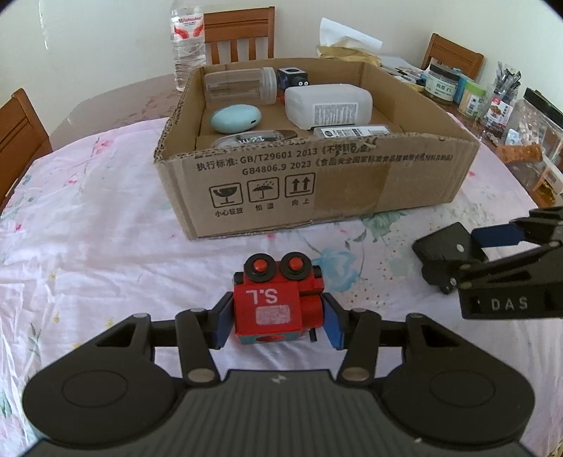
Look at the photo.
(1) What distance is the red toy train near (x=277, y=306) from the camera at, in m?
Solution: 0.132
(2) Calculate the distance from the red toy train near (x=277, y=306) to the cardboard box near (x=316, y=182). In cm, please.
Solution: 8.5
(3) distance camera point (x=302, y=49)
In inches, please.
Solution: 41.3
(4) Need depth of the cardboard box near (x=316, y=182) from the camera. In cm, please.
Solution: 17.1
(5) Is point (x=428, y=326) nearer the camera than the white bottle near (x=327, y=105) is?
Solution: Yes
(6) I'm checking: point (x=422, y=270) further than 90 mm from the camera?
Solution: Yes
